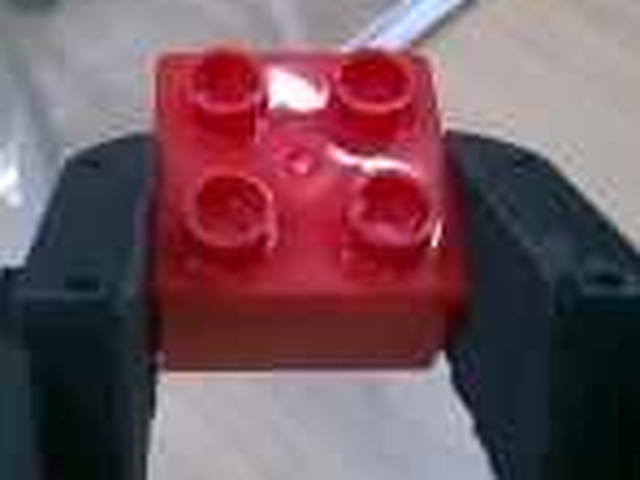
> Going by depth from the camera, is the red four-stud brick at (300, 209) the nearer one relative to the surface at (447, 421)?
Yes
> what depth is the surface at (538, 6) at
Depth: 28.3 cm.
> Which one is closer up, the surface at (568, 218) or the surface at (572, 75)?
The surface at (568, 218) is closest.
